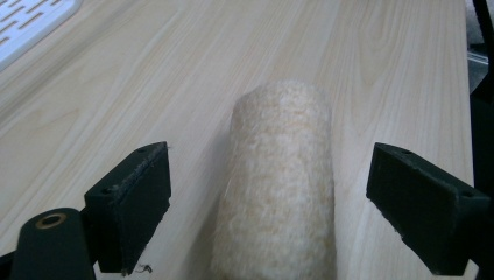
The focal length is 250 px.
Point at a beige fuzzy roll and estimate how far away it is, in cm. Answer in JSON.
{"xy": [275, 233], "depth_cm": 8.3}
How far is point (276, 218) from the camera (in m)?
0.085
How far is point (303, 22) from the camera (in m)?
0.208
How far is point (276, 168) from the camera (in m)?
0.094
